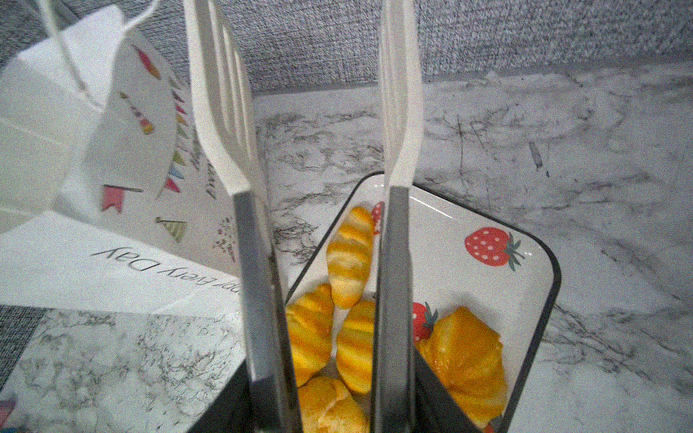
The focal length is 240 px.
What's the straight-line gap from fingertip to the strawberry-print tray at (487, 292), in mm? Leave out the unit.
272
